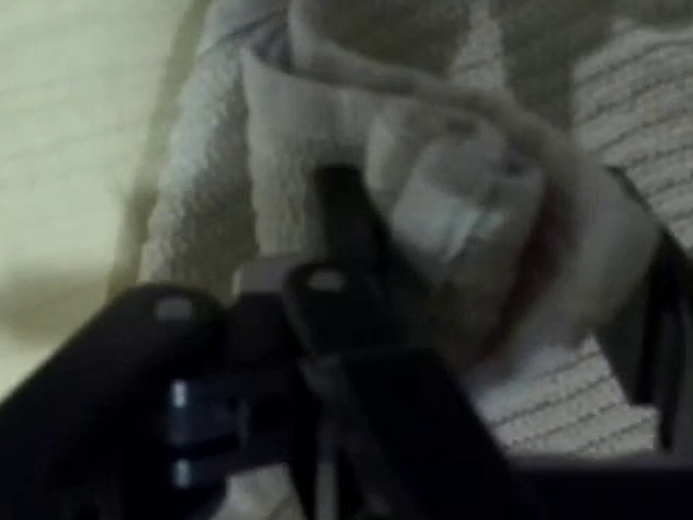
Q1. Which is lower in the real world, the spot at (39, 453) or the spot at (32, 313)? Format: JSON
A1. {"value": "spot at (32, 313)"}

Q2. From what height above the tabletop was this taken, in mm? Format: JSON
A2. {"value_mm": 193}

